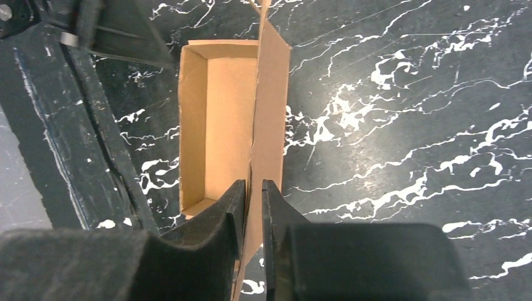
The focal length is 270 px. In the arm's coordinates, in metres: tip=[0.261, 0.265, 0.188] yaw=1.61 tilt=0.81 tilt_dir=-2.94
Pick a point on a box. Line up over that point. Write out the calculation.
Box: pixel (233, 72)
Spot straight below the gripper: (282, 156)
Gap right in the image ≈ -0.053 m
Gap up in the image ≈ 0.096 m
Image right, in the arm's axes = (cos(yaw), sin(yaw)) = (cos(1.61), sin(1.61)) = (-0.039, 0.999)
Image up, in the arm's axes = (-sin(yaw), cos(yaw)) = (-0.999, -0.039)
Move = gap right · image right + gap up · image up = -0.053 · (-0.039, 0.999) + 0.096 · (-0.999, -0.039) = (-0.094, -0.057) m
Target = tip + move = (0.261, 0.265) + (-0.094, -0.057) = (0.167, 0.208) m
Distance to move = √((-0.094)² + (-0.057)²) = 0.110 m
Lined up before moving (within 0.02 m)? 0.110 ≥ 0.02, so no
